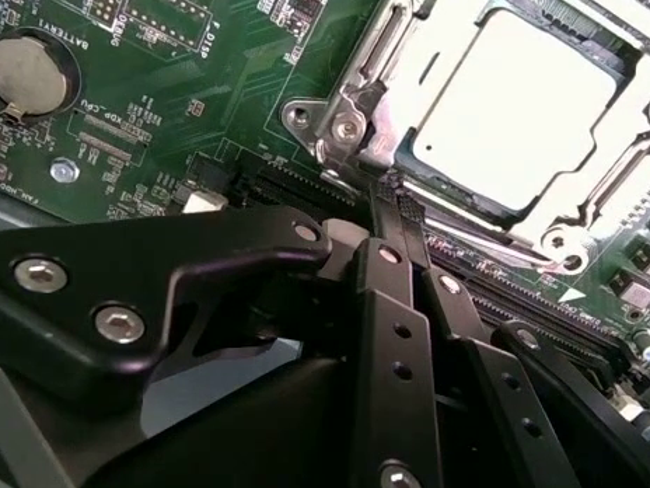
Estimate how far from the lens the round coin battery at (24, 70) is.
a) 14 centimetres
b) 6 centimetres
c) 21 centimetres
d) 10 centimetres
a) 14 centimetres

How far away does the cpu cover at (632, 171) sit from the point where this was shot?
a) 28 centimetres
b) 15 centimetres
b) 15 centimetres

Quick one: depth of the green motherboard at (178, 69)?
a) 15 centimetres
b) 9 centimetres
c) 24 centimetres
a) 15 centimetres

